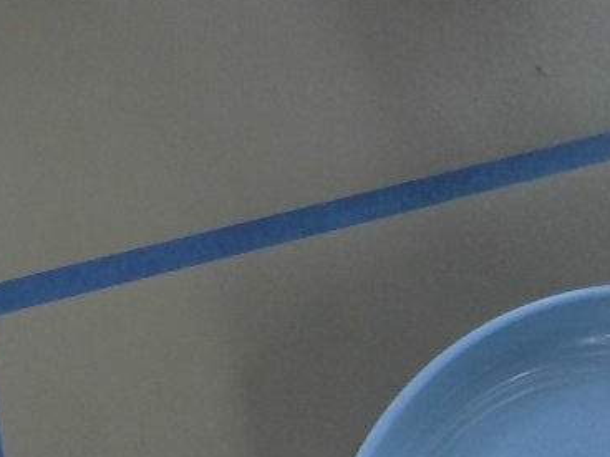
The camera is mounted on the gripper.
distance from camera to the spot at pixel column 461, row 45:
27.7 centimeters.
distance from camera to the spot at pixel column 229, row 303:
23.5 centimeters.
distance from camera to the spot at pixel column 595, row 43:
28.6 centimeters.
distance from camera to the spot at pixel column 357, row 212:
25.1 centimeters.
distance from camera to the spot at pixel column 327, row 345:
23.6 centimeters.
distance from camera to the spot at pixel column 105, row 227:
23.6 centimeters.
